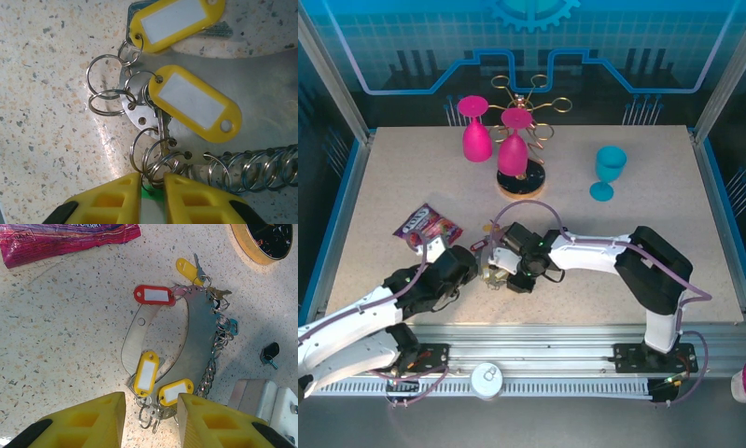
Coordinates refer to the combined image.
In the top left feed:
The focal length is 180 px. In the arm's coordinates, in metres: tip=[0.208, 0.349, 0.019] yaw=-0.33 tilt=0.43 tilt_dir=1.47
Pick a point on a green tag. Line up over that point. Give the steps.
Green tag: at (151, 198)
Going straight down, the gripper lands at: (153, 177)
Offset right in the image: about -0.001 m
Offset up in the image: about -0.012 m
Image right, in the arm's axes = (cos(yaw), sin(yaw)) = (cos(-0.33), sin(-0.33)) = (0.946, -0.324)
Image up, in the arm's axes = (-sin(yaw), cos(yaw)) = (0.324, 0.946)
Move = offset right * image right + offset up * image up = -0.001 * (0.946, -0.324) + (-0.012) * (0.324, 0.946) = (-0.005, -0.011) m
Goal = tip + move = (0.208, 0.349) + (-0.005, -0.011) = (0.203, 0.338) m
Distance to move = sqrt((-0.005)^2 + (-0.011)^2) = 0.012 m
Lined up before the move (within 0.02 m)? 0.012 < 0.02, so yes
